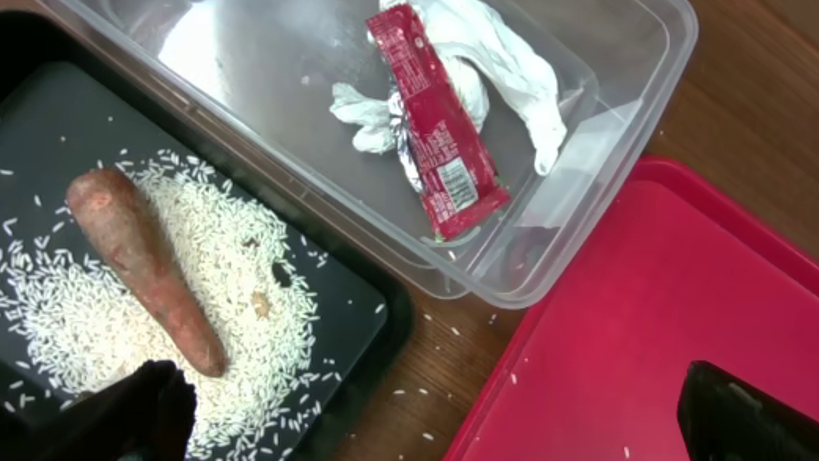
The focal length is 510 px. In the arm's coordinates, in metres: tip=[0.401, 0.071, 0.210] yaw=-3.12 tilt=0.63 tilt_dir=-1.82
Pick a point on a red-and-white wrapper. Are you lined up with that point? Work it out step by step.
Red-and-white wrapper: pixel (436, 118)
Where the gripper would land if lowered vertically: (364, 315)
Gap right in the picture ~ 0.036 m
Gap up in the picture ~ 0.114 m
Picture right, in the arm's axes = (cos(yaw), sin(yaw)) = (cos(-3.12), sin(-3.12)) = (-1.000, -0.022)
Picture up, in the arm's axes = (-sin(yaw), cos(yaw)) = (0.022, -1.000)
Move = gap right * picture right + gap up * picture up = 0.036 * (-1.000, -0.022) + 0.114 * (0.022, -1.000) = (-0.033, -0.115) m
New position = tip + move = (0.401, 0.071) + (-0.033, -0.115) = (0.368, -0.044) m
Distance to move = sqrt((-0.033)**2 + (-0.115)**2) = 0.120 m
Lined up (within 0.02 m)? 0.120 >= 0.02, so no
